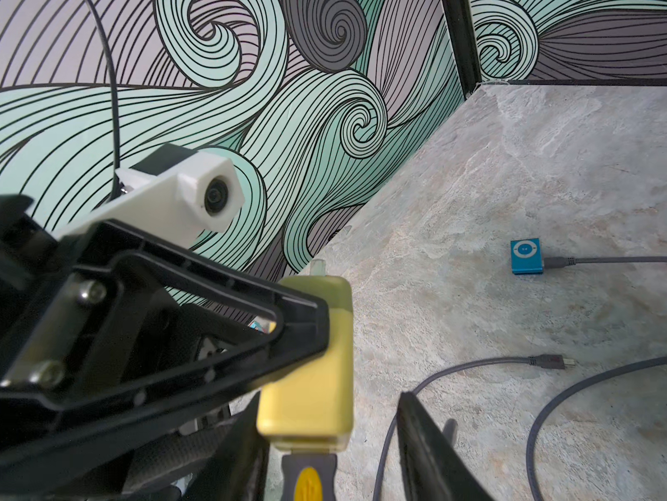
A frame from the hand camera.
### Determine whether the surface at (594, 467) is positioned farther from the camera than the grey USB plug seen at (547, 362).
No.

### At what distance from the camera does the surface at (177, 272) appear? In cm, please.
8 cm.

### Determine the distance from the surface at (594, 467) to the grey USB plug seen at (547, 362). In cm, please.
7 cm.

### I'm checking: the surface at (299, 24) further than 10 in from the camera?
Yes.

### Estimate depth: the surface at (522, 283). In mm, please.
317 mm.

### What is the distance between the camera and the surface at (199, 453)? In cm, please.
10 cm.

